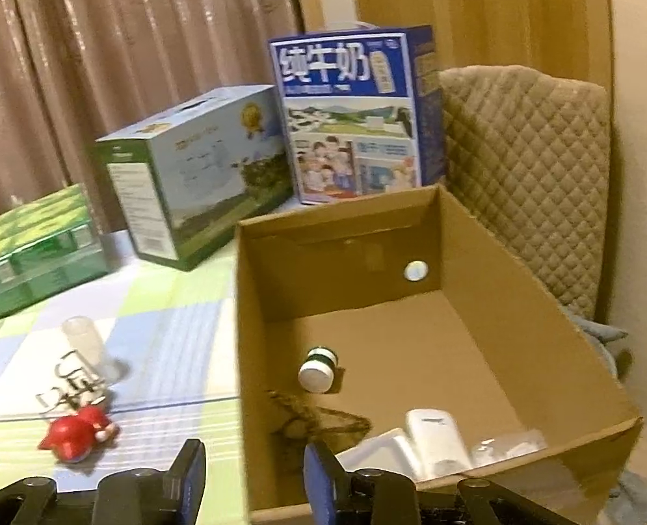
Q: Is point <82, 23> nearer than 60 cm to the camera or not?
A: No
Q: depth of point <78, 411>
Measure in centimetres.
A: Approximately 41.1 cm
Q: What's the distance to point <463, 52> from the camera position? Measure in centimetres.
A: Approximately 75.5 cm
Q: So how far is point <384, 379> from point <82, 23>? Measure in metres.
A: Approximately 1.498 m
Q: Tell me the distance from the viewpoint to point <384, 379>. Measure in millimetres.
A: Approximately 450 mm
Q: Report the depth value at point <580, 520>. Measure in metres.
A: Approximately 0.249 m
